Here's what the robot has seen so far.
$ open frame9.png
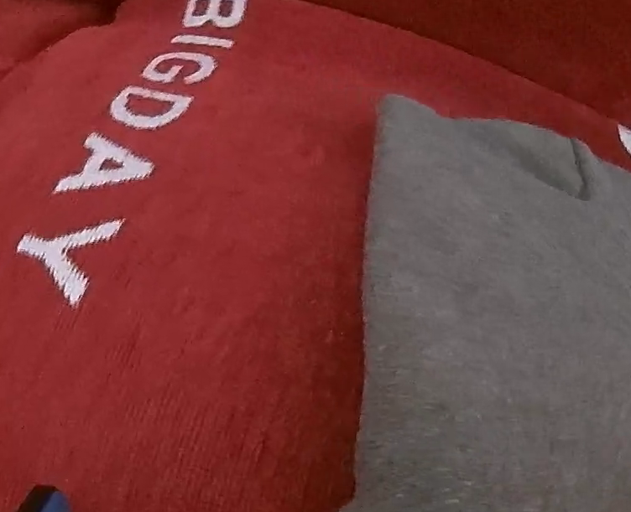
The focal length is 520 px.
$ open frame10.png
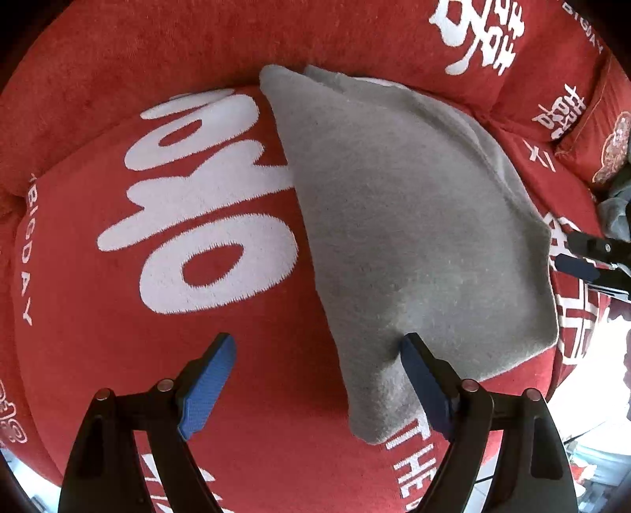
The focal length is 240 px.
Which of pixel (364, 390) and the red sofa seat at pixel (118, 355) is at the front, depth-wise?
pixel (364, 390)

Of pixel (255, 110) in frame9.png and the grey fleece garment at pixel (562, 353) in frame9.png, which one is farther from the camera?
pixel (255, 110) in frame9.png

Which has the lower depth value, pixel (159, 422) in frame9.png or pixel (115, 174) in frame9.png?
pixel (159, 422) in frame9.png

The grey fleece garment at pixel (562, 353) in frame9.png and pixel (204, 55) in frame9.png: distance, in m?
0.200m

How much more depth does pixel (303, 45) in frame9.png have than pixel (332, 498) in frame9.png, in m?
0.121m

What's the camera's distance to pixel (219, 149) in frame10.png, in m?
0.181m

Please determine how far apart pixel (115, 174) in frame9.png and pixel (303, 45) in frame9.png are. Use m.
0.117m

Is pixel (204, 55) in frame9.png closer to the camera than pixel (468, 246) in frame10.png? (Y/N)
N

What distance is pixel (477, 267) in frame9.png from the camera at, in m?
0.150m

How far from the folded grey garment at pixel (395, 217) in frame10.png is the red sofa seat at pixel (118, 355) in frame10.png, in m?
0.228m

